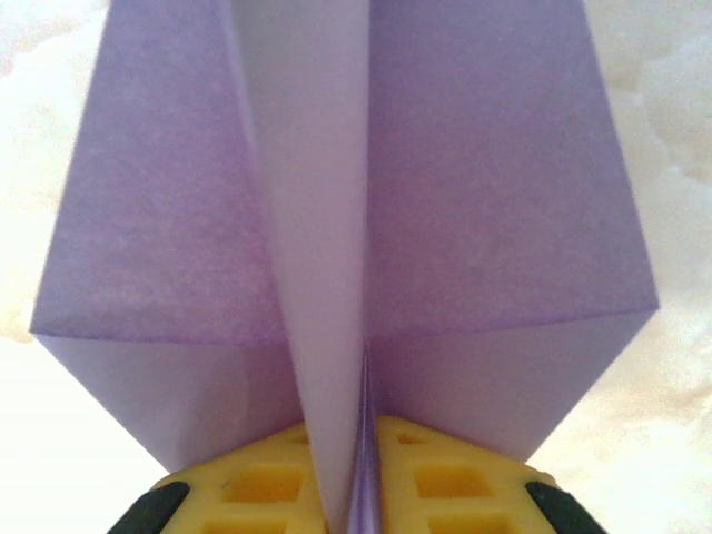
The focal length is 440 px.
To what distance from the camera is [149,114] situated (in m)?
0.082

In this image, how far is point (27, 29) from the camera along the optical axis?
0.254 ft

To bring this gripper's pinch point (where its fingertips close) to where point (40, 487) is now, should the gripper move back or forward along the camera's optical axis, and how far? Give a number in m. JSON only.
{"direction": "forward", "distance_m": 0.018}

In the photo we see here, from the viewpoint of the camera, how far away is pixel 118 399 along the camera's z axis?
82mm

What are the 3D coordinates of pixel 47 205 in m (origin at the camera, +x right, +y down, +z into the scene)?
(-0.063, -0.013, 0.088)

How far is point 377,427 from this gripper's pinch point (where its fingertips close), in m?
0.012

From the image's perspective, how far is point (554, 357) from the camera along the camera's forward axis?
9.2 centimetres

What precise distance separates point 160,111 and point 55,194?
0.028 m

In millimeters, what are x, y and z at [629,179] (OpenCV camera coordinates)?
(53, -18, 84)

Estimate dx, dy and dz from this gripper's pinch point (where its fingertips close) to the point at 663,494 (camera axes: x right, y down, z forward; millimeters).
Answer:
(75, 20, 14)

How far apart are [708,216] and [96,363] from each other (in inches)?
4.75

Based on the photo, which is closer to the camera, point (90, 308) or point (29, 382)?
point (90, 308)

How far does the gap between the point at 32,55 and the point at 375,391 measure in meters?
0.091

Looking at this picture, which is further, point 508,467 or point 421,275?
point 421,275

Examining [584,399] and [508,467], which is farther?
[584,399]

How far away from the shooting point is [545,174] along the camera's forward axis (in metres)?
0.085

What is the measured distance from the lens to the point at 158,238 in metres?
0.083

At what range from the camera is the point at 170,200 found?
0.083m

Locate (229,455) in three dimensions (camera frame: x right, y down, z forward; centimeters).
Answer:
(-2.1, 3.1, 7.3)

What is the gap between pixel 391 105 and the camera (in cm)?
8.2

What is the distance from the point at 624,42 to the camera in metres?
0.076

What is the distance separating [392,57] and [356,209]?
0.094 ft

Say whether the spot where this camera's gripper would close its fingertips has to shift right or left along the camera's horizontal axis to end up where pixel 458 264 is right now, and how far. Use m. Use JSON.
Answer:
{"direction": "right", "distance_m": 0.020}

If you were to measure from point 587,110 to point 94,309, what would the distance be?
0.327 ft
